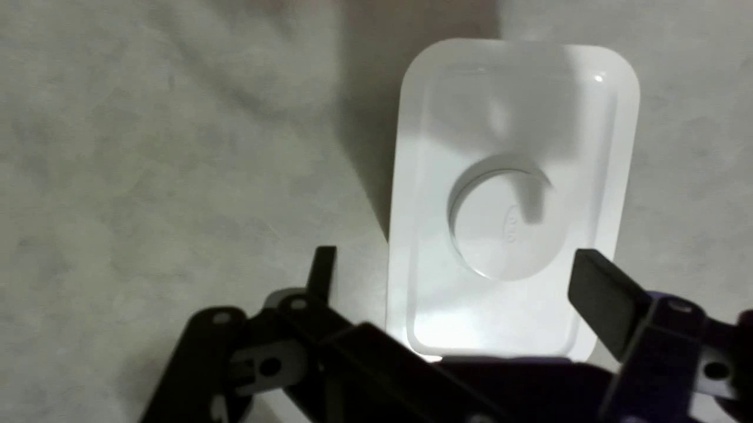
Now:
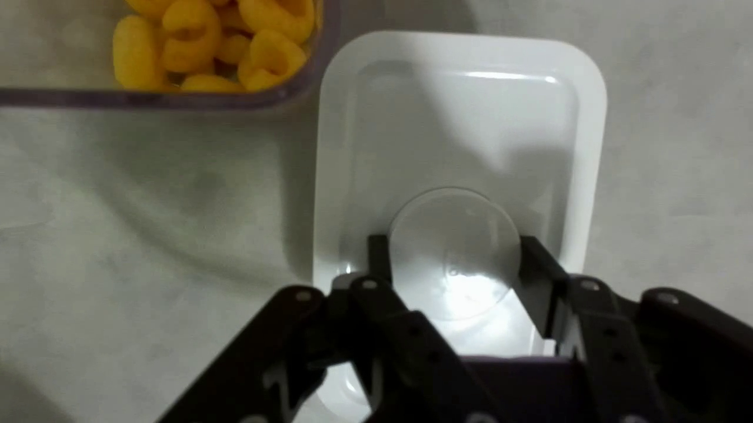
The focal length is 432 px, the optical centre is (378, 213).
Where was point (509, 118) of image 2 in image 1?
hidden
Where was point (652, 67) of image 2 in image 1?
[710, 252]
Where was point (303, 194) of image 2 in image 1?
hidden
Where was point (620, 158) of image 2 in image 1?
hidden
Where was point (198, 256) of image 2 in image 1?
hidden
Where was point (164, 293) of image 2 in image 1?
hidden
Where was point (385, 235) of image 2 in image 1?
moved
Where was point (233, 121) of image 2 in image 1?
hidden
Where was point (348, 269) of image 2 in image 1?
hidden
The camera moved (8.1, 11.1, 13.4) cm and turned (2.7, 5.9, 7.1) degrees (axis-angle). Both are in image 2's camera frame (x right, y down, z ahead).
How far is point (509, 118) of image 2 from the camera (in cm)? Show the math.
Match in image 1: hidden, so can't triangulate
Depth by eye ≈ 15.8 cm
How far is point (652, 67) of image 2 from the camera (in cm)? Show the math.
Match in image 1: (710, 252)
Lens distortion: small
Without the rotation = (710, 252) rotated by (-2.7, -5.9, -7.1) degrees = (648, 233)
Shift in y = 233 - 67 = 166 px
Pixels from centre = 233 - 213 = 20 px
Depth = (focal length * move down - pixels from centre * move ahead) / shift = (432 * 11.1 - 20 * 13.4) / 166 = (4795.2 - 268) / 166 = 4527.2 / 166 = 27.3 cm
